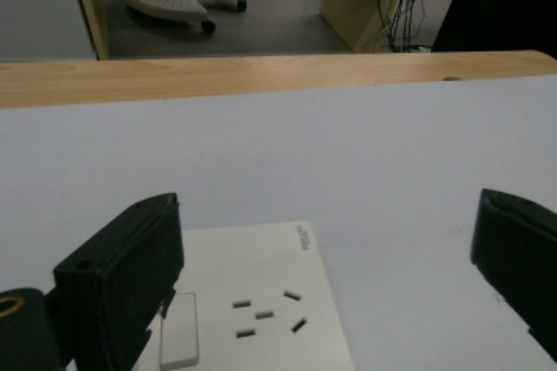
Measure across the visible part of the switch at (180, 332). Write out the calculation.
Actual size: about 1.4 cm
Edges: (161, 332), (197, 332)
Apparent size = 197 - 161 = 36 px
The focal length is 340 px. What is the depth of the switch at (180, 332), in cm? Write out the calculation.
Distance from the camera = focal length * actual size / apparent size = 340 * 1.4 / 36 = 13.2 cm
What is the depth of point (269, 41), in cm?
166.9
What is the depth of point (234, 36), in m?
1.642
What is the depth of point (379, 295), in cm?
19.3
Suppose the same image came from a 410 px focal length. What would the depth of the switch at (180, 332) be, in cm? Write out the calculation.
Distance from the camera = focal length * actual size / apparent size = 410 * 1.4 / 36 = 15.9 cm
